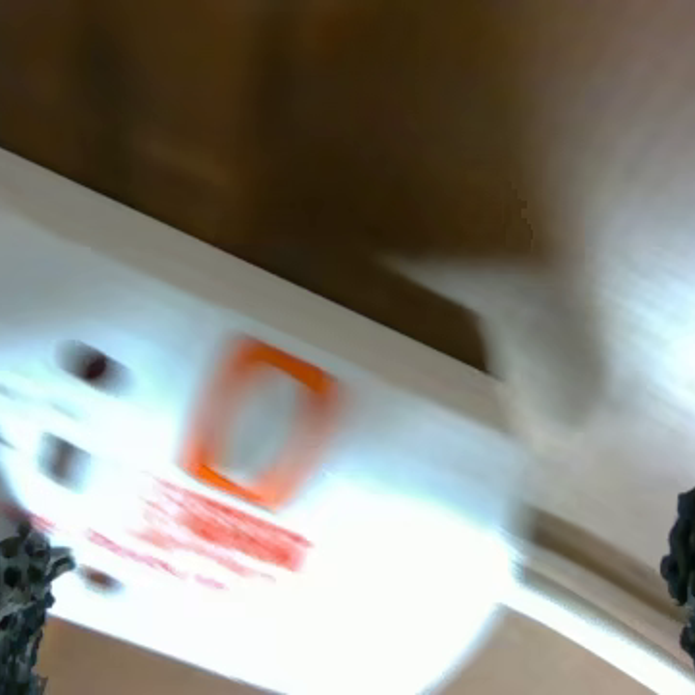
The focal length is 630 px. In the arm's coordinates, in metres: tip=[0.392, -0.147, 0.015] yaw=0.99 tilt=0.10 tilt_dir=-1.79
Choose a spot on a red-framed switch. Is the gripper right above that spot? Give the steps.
Red-framed switch: pixel (261, 417)
Where the gripper would land: (332, 558)
Gap right in the picture ~ -0.009 m
Gap up in the picture ~ 0.025 m
Picture right, in the arm's axes = (cos(yaw), sin(yaw)) = (cos(0.99), sin(0.99)) = (0.549, 0.836)
Picture up, in the arm's axes = (-sin(yaw), cos(yaw)) = (-0.836, 0.549)
Move = gap right * picture right + gap up * picture up = -0.009 * (0.549, 0.836) + 0.025 * (-0.836, 0.549) = (-0.026, 0.006) m
Target = tip + move = (0.392, -0.147) + (-0.026, 0.006) = (0.366, -0.141) m
Distance to move = sqrt((-0.026)**2 + 0.006**2) = 0.027 m
Lined up (within 0.02 m)? 0.027 >= 0.02, so no
